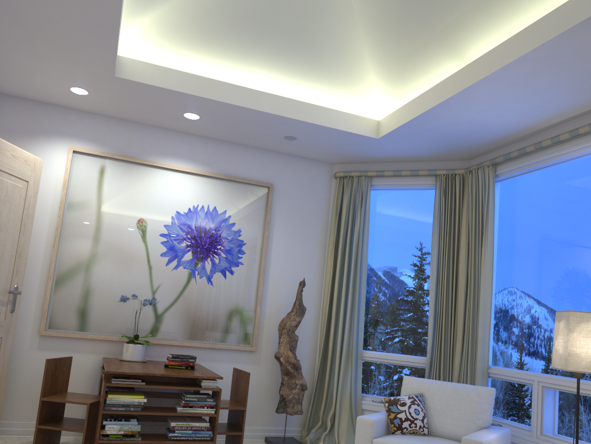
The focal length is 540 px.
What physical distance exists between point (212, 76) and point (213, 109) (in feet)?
0.78

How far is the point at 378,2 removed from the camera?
3537 mm

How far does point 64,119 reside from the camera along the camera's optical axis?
14.0 feet

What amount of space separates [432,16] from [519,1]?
0.56m

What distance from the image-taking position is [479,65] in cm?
321

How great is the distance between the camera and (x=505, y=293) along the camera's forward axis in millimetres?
4025

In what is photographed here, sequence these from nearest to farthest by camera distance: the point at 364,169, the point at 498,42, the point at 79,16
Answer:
the point at 79,16
the point at 498,42
the point at 364,169

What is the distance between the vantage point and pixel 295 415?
4.58 meters

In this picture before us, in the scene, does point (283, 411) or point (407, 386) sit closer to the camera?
point (407, 386)

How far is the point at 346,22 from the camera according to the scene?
3.78 m

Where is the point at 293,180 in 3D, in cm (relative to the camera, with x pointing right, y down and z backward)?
(-2, -38, -489)

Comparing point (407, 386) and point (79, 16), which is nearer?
point (79, 16)

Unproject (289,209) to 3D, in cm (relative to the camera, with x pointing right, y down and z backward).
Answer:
(-6, -11, -483)

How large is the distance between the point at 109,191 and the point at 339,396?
2527 mm

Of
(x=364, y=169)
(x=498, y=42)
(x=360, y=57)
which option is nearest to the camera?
(x=498, y=42)

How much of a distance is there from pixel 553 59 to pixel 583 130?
2.46 feet

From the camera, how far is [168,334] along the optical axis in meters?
4.30

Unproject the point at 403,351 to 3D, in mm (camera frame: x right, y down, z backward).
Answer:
(918, 1102, -4524)

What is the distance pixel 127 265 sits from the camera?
427cm

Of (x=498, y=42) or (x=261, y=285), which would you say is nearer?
(x=498, y=42)

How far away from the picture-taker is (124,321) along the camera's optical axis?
4.20 m

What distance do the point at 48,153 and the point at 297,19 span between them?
2150 mm

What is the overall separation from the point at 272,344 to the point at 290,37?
2.47m
